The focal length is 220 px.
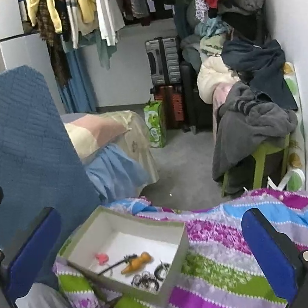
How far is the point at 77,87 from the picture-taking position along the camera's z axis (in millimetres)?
2542

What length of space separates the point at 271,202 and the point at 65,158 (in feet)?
1.982

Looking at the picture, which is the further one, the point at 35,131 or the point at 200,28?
the point at 200,28

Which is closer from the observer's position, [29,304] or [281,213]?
[29,304]

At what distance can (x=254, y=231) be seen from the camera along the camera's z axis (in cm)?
9.7

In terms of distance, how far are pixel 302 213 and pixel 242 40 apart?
101.9 centimetres

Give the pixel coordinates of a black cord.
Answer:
[95,275]

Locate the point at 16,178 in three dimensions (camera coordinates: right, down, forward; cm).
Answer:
(-31.1, 5.9, 41.9)

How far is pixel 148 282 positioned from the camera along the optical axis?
45.2 centimetres

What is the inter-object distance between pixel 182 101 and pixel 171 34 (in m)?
0.816

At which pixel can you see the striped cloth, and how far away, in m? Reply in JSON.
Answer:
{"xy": [224, 292], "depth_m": 0.397}

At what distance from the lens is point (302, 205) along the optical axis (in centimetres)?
52.7

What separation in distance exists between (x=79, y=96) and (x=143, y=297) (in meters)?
2.628

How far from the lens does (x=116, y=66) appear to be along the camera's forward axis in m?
2.429

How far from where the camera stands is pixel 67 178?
56.6 centimetres

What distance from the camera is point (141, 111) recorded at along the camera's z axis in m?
2.525

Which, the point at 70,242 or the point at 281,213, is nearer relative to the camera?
the point at 70,242

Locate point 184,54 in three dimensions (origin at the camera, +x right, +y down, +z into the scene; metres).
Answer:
(0.256, -0.798, 1.610)

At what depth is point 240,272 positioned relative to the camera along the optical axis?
17.00 inches
